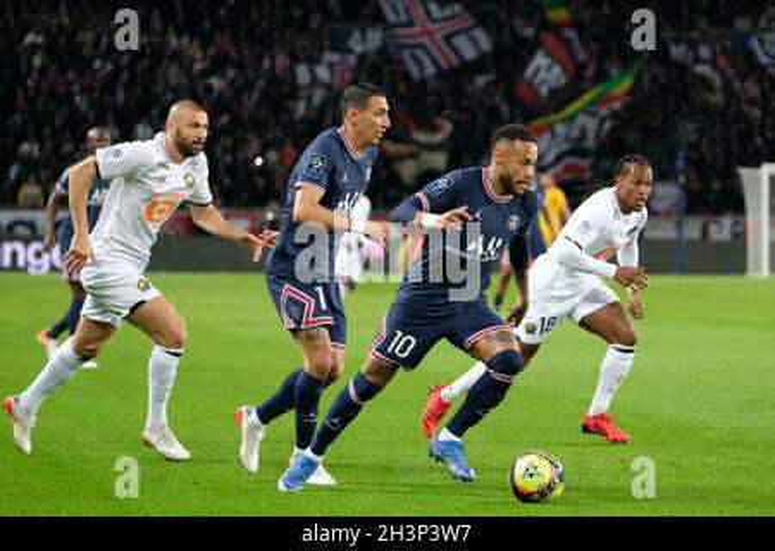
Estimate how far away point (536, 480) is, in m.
15.828
